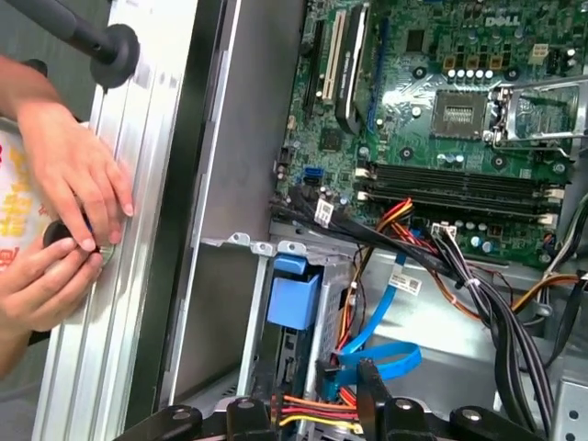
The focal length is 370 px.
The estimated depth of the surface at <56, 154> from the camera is 42 cm.
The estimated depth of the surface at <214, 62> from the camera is 22 cm.
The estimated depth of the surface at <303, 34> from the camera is 37 cm.
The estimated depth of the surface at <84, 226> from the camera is 41 cm.
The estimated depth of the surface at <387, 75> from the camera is 34 cm.
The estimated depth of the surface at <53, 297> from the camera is 41 cm.
